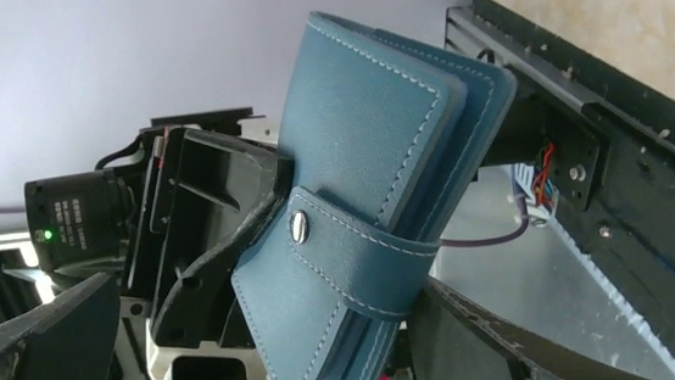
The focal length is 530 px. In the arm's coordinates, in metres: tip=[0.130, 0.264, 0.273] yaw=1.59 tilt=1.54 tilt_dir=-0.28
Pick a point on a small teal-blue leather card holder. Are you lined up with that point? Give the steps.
Small teal-blue leather card holder: pixel (355, 190)
Where the gripper would land if lowered straight down: (309, 275)
Offset right in the image ≈ -0.025 m (measured parallel to the ground, though from here the point appears right of the landing spot)
Offset up in the image ≈ -0.003 m
Image right, in the arm's axes = (cos(yaw), sin(yaw)) = (cos(1.59), sin(1.59)) = (-0.019, 1.000)
Image up, in the arm's axes = (-sin(yaw), cos(yaw)) = (-1.000, -0.019)
Move = offset right × image right + offset up × image up = -0.025 × (-0.019, 1.000) + (-0.003) × (-1.000, -0.019) = (0.003, -0.025) m
Goal = tip + move = (0.130, 0.264) + (0.003, -0.025) = (0.133, 0.239) m
Length of the move = √(0.003² + (-0.025)²) = 0.025 m
Lined up (within 0.02 m)? 0.025 ≥ 0.02, so no
